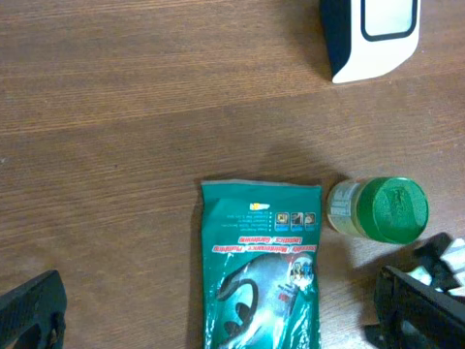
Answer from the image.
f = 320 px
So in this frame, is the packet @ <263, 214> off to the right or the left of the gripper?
right
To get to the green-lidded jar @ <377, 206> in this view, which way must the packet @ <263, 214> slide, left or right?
right
